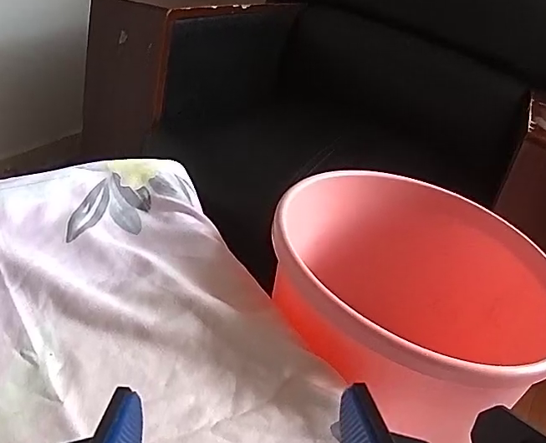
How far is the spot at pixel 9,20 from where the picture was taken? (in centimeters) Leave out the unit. 102.4
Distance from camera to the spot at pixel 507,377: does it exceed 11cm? Yes.
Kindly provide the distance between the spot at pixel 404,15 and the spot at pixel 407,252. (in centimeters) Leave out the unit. 81.8
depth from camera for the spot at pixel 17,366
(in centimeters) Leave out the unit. 23.2
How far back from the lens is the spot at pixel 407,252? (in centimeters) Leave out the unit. 43.9
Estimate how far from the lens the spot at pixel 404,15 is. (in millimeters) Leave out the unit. 1068
